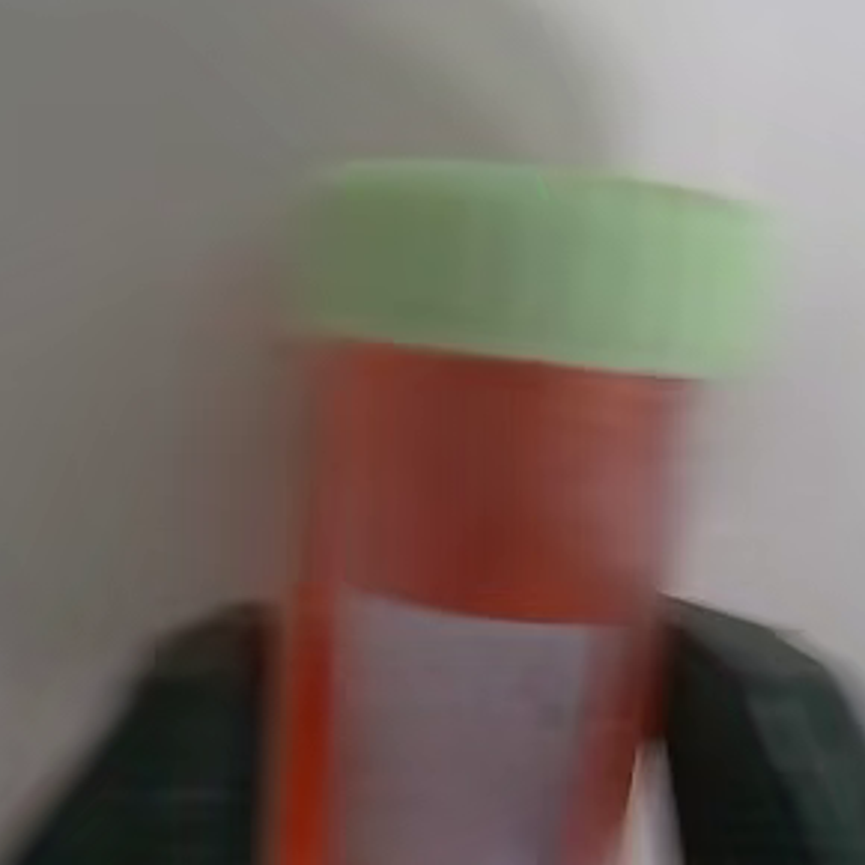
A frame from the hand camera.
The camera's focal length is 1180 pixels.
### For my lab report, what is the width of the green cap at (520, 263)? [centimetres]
1.4 cm

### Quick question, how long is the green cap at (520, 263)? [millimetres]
37 mm

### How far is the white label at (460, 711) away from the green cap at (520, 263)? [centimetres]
3.4 cm

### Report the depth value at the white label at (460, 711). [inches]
3.6 in

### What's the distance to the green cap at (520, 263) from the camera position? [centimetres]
8.5 cm

